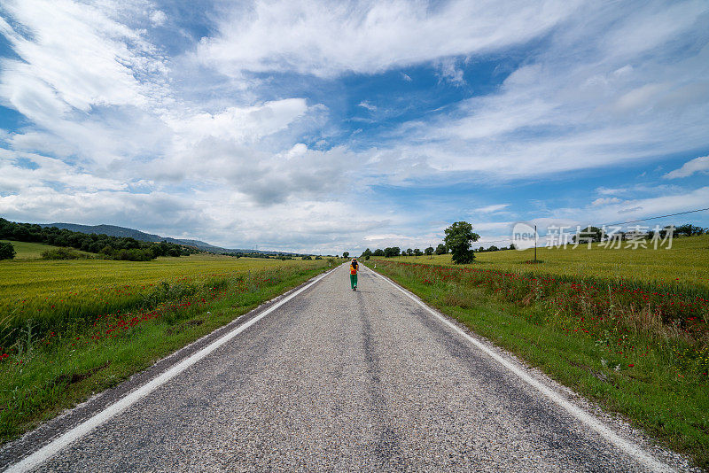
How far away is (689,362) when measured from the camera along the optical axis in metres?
5.18

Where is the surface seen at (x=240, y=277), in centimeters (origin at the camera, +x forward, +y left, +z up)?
(1638, 663, -240)

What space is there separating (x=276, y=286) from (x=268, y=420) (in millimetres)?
12940

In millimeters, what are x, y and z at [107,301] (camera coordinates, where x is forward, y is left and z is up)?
(8086, 7094, -1872)

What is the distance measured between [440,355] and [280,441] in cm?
328

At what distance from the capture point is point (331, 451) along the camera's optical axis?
7.77ft

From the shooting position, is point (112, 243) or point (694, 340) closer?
point (694, 340)

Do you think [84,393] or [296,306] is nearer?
[84,393]

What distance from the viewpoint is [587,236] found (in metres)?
62.7

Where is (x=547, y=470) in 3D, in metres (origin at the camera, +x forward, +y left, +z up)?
(2.21, -1.51, -1.84)

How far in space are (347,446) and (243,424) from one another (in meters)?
1.08

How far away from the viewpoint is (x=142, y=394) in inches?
133

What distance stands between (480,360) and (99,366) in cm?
607

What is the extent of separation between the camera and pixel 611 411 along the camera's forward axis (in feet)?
10.7

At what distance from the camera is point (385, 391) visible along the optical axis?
138 inches

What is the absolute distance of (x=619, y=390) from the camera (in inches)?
150

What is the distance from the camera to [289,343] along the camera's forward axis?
5453mm

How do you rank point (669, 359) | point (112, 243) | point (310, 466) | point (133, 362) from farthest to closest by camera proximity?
point (112, 243) → point (669, 359) → point (133, 362) → point (310, 466)

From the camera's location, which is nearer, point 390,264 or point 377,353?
point 377,353

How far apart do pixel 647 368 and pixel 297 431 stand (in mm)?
6053

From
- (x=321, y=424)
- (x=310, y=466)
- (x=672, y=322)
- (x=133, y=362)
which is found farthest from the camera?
(x=672, y=322)

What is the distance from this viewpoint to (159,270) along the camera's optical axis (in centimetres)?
2247

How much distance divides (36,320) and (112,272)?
1656 cm
